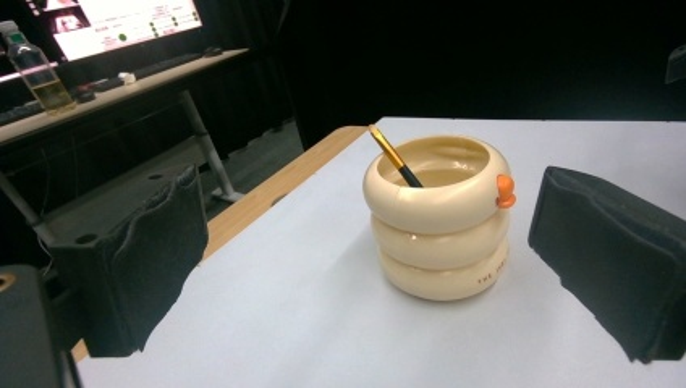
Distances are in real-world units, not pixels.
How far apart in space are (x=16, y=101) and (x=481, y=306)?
160.4 centimetres

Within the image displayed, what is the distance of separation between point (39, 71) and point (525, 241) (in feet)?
4.172

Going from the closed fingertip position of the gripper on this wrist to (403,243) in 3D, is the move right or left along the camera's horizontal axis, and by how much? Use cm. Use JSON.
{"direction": "right", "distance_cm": 3.2}

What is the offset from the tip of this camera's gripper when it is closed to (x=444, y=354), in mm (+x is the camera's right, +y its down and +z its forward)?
(57, 104, 120)

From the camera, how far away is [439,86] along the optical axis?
105.7 centimetres

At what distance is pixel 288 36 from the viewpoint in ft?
4.399

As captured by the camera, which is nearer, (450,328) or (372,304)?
(450,328)

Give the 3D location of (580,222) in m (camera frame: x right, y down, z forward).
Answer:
(0.051, 0.006, 0.076)

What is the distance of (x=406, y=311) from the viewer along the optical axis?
26.8cm

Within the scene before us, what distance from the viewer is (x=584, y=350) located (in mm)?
214

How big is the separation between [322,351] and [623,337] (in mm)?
215

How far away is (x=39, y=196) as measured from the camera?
130.6 centimetres

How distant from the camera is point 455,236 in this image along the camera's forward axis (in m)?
0.231

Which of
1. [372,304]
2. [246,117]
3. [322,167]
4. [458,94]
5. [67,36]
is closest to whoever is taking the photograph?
[372,304]

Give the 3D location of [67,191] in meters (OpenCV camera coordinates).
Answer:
(-1.103, -0.011, 1.392)

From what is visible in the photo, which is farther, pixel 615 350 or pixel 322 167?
pixel 322 167

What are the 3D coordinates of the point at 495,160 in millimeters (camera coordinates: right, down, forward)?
(102, -22, 235)

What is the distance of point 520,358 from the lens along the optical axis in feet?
0.717

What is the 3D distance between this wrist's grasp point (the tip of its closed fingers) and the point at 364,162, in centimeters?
39.0

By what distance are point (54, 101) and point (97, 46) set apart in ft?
1.684

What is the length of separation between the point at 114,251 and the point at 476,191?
0.648 ft

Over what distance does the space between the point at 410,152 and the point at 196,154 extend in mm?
1698

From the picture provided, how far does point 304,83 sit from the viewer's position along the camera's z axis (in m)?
1.410

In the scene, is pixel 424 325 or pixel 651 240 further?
pixel 424 325

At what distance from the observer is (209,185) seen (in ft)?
6.962

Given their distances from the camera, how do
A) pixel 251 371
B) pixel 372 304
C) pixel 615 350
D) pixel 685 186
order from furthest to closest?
1. pixel 685 186
2. pixel 372 304
3. pixel 251 371
4. pixel 615 350

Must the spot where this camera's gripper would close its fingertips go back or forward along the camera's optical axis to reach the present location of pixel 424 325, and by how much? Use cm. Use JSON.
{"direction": "forward", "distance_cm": 14.2}
